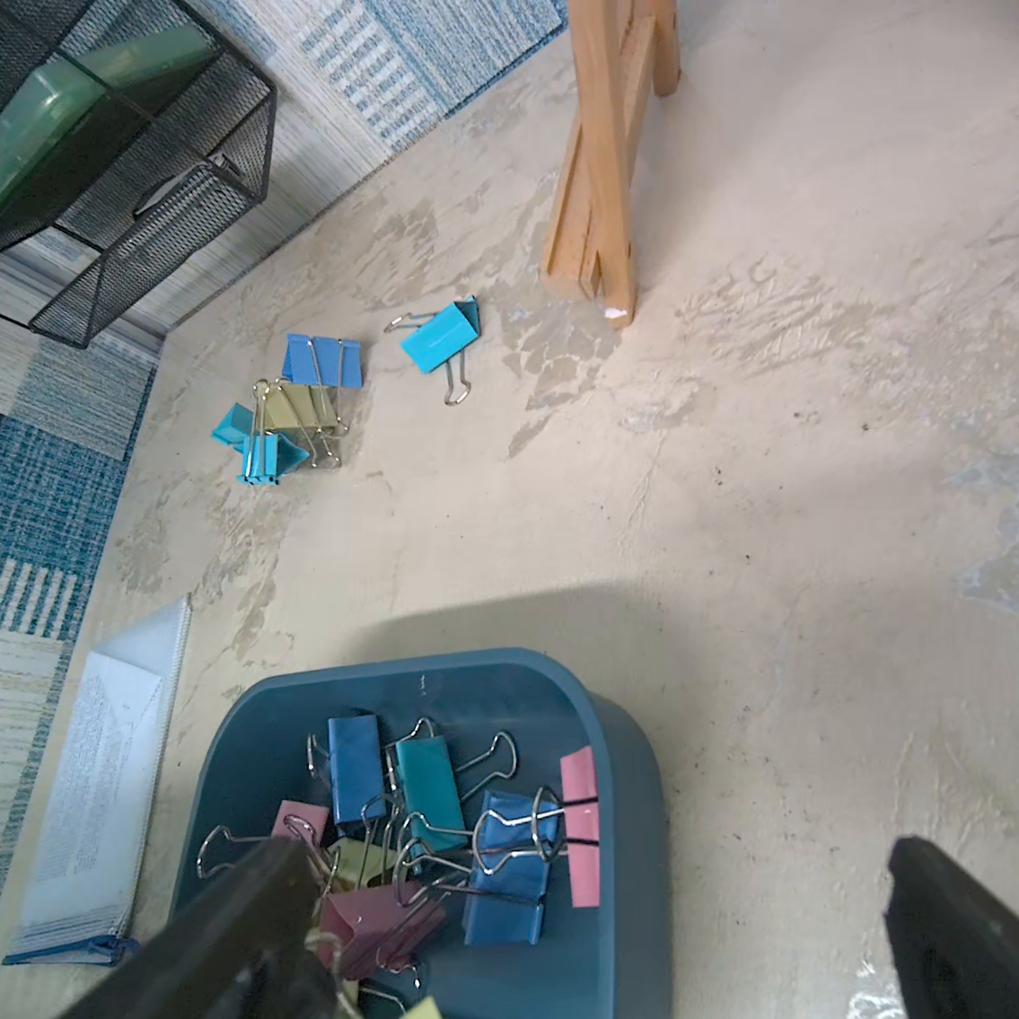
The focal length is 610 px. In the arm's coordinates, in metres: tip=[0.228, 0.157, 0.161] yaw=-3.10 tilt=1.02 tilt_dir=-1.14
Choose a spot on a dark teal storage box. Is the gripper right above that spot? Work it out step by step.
Dark teal storage box: at (567, 997)
Where the gripper would land: (827, 862)
Offset right in the image: about -0.107 m
Offset up in the image: about -0.047 m
Image right, in the arm's axes = (cos(yaw), sin(yaw)) = (cos(-3.10), sin(-3.10)) = (-0.999, -0.042)
Image up, in the arm's axes = (-sin(yaw), cos(yaw)) = (0.042, -0.999)
Move = offset right * image right + offset up * image up = -0.107 * (-0.999, -0.042) + (-0.047) * (0.042, -0.999) = (0.105, 0.051) m
Goal = tip + move = (0.228, 0.157) + (0.105, 0.051) = (0.333, 0.208) m
Length of the move = sqrt(0.105^2 + 0.051^2) = 0.117 m
Lined up (within 0.02 m)? 0.117 >= 0.02, so no
